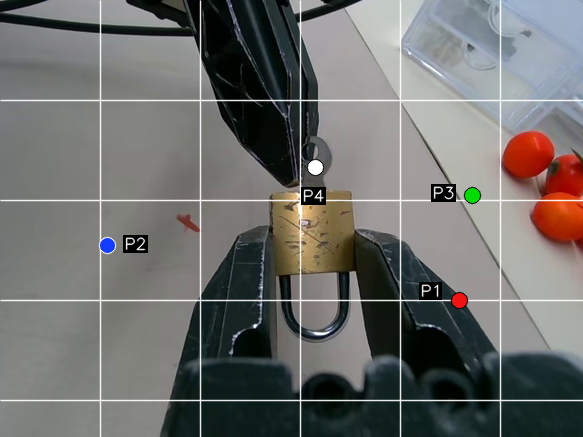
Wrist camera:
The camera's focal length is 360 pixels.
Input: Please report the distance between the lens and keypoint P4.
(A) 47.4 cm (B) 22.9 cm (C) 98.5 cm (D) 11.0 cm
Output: D
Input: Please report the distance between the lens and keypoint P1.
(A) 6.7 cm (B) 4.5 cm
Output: A
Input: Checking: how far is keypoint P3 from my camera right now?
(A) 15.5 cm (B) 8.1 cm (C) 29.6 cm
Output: C
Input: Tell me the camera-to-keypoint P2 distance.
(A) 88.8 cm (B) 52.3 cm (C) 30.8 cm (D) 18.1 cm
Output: D
